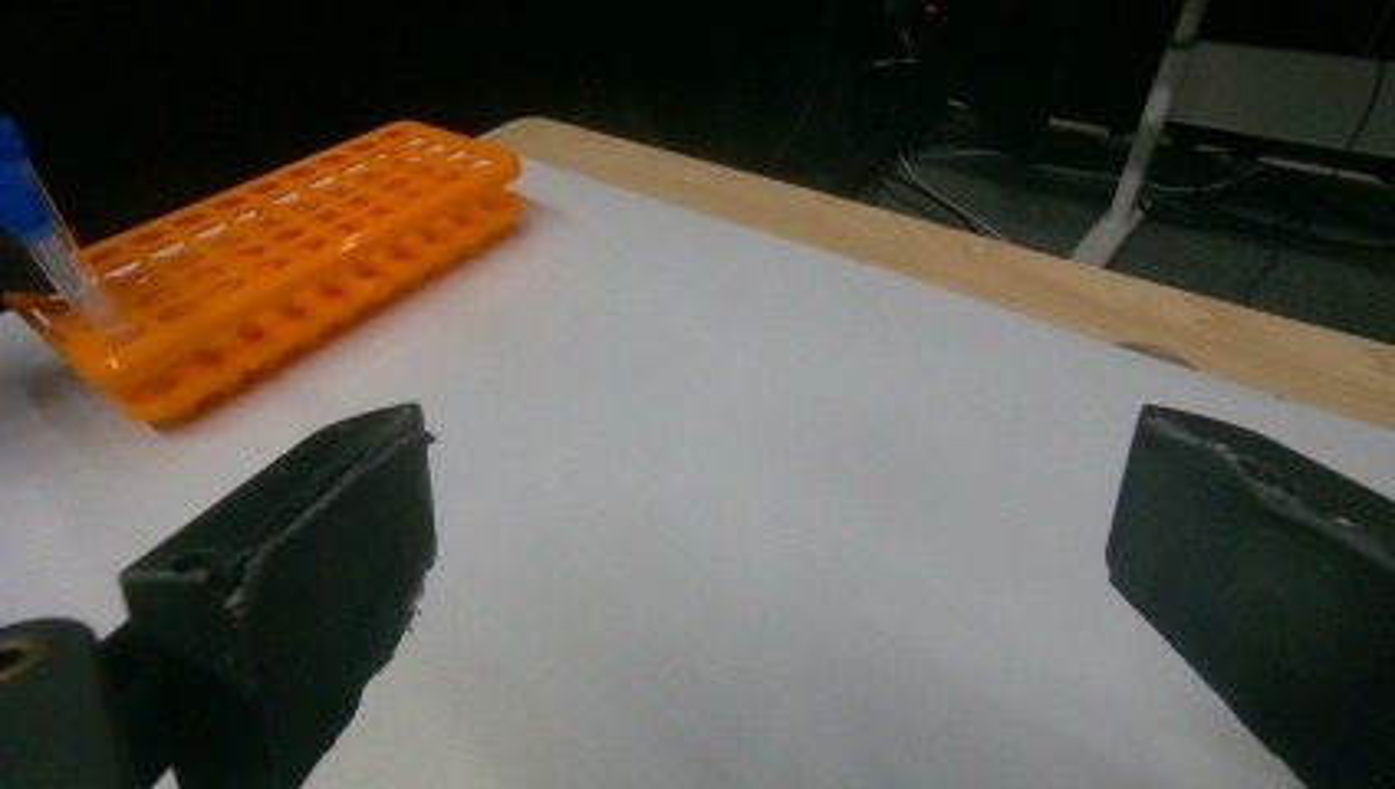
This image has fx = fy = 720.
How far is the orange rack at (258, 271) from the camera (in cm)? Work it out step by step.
Real size ~ 24.0 cm
Opposite edges: (73, 367), (488, 144)
Size in the image = sqrt((488 - 73)**2 + (367 - 144)**2) = 471 px
Distance from the camera = focal length * real size / size in the image = 720 * 24.0 / 471 = 36.7 cm
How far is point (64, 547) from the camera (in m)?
0.29
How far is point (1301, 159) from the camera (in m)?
1.63
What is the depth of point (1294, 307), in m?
1.33
